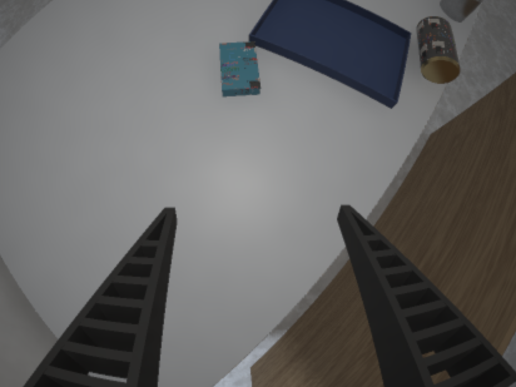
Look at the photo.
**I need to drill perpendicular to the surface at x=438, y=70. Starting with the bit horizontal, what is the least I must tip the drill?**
0 degrees.

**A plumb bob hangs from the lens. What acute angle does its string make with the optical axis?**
11 degrees.

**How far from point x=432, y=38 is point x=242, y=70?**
335 millimeters.

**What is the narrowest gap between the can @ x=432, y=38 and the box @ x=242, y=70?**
282 millimeters.

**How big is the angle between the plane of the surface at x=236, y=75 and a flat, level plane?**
0 degrees.

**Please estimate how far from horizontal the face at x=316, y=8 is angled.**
0 degrees.

